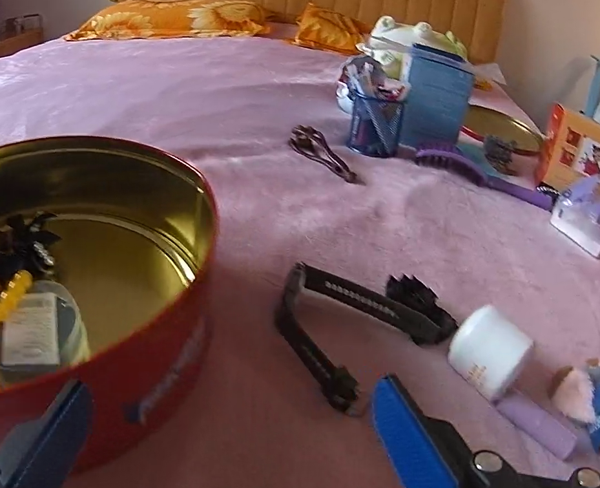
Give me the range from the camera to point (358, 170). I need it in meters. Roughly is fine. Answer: 0.53
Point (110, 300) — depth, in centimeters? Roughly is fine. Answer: 27
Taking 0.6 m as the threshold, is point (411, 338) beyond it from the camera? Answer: no
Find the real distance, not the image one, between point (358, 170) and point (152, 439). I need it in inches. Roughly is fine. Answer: 17
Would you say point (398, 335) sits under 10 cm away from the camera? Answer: no
